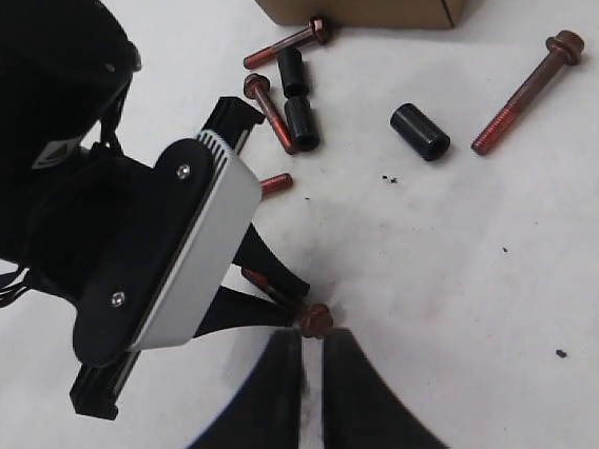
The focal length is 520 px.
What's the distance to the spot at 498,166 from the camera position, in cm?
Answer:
Estimated at 27 cm.
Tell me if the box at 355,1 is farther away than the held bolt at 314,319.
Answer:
yes
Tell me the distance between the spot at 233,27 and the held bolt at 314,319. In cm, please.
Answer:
I'd say 26 cm.
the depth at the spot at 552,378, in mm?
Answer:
It's roughly 225 mm from the lens.
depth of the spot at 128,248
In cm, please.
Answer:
It's roughly 17 cm from the lens.
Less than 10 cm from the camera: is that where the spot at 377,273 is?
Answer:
no
